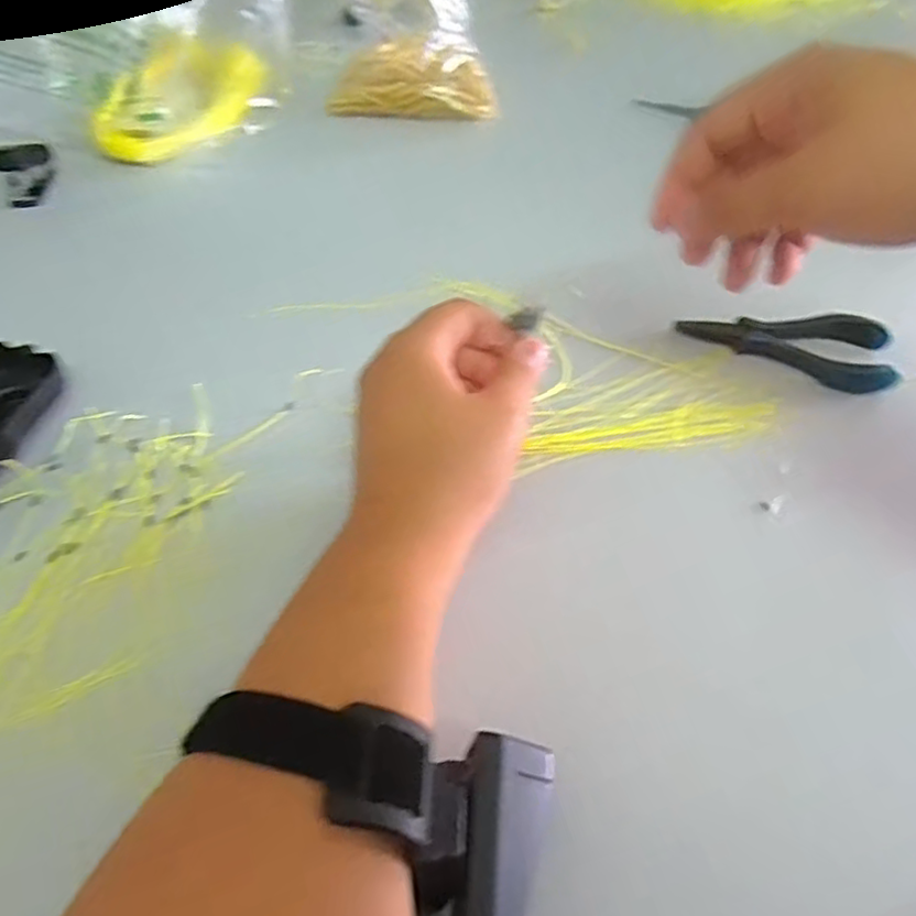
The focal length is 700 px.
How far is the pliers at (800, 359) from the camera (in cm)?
40.8
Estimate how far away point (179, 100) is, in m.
0.52
